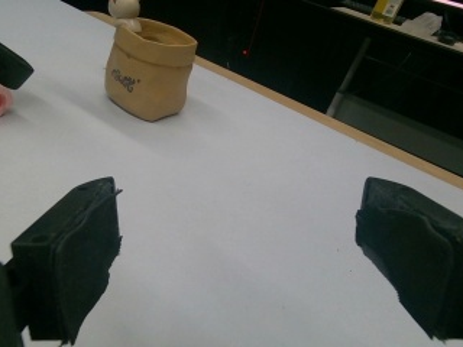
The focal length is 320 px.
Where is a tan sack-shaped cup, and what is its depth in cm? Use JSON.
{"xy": [149, 64], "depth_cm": 27.7}
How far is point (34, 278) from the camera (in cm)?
6.2
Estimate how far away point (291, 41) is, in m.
1.660
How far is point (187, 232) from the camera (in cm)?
20.7
